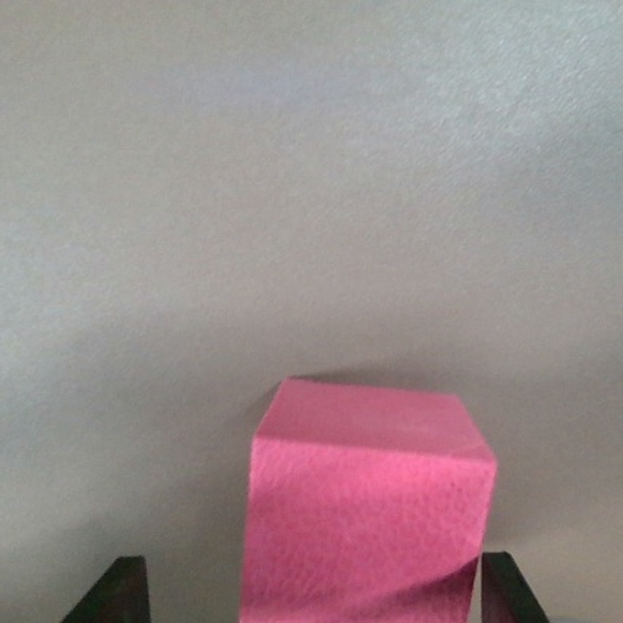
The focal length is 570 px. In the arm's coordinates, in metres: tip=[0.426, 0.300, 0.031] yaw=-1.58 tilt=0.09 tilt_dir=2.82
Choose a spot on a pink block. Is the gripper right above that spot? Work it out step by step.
Pink block: at (371, 480)
Spot straight below the gripper: (316, 560)
Gap right in the image ≈ 0.016 m
Gap up in the image ≈ 0.036 m
Image right, in the arm's axes = (cos(yaw), sin(yaw)) = (cos(-1.58), sin(-1.58)) = (-0.009, -1.000)
Image up, in the arm's axes = (-sin(yaw), cos(yaw)) = (1.000, -0.009)
Move = gap right * image right + gap up * image up = 0.016 * (-0.009, -1.000) + 0.036 * (1.000, -0.009) = (0.036, -0.016) m
Goal = tip + move = (0.426, 0.300) + (0.036, -0.016) = (0.462, 0.284) m
Distance to move = sqrt(0.036^2 + (-0.016)^2) = 0.039 m
Lined up (within 0.02 m)? 0.039 >= 0.02, so no
